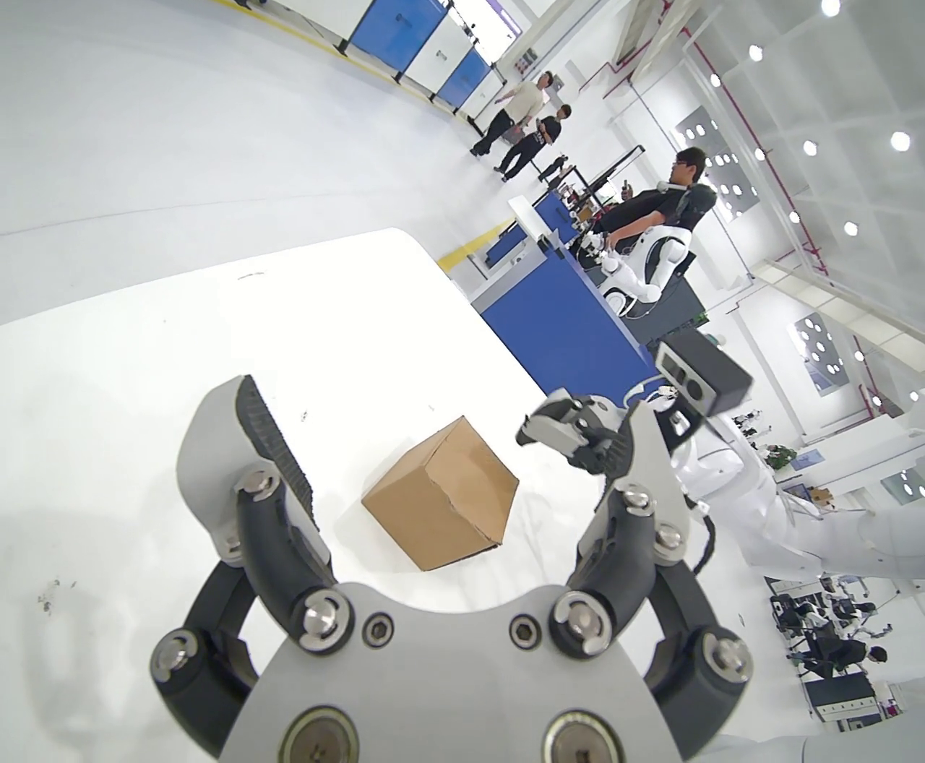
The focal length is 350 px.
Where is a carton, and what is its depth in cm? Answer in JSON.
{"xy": [441, 503], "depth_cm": 25.0}
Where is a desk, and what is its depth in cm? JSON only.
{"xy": [145, 361], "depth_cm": 21.7}
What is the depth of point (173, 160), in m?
1.20
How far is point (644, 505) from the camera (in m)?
0.08
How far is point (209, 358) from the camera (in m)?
0.25
